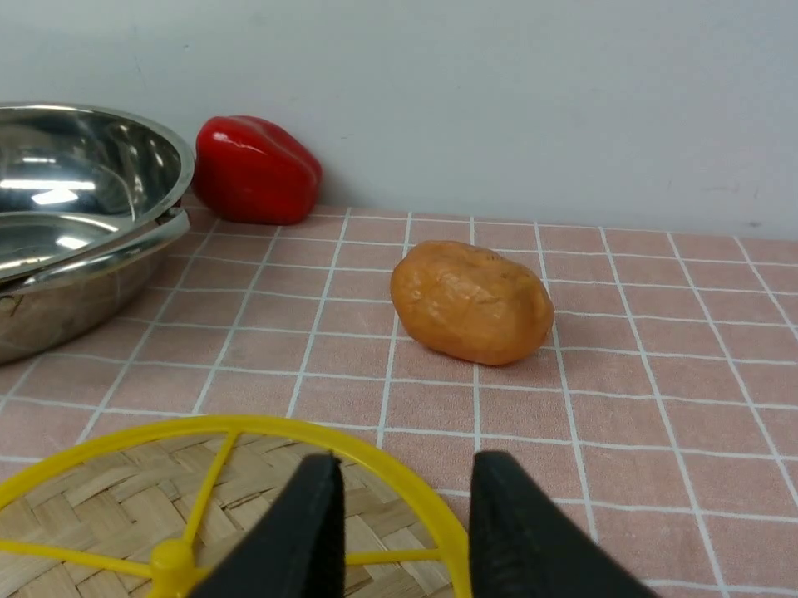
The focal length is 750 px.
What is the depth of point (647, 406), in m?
0.371
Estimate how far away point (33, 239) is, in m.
0.506
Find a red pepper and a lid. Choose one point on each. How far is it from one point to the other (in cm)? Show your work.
Red pepper: at (256, 171), depth: about 49.6 cm
Lid: at (110, 490), depth: about 30.3 cm
Difference in the image plane: about 16.6 cm
Depth difference = 49.6 - 30.3 = 19.3 cm
Total distance = sqrt(difference in the image plane^2 + depth difference^2) = sqrt(16.6^2 + 19.3^2) = 25.5 cm
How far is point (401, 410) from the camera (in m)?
0.363
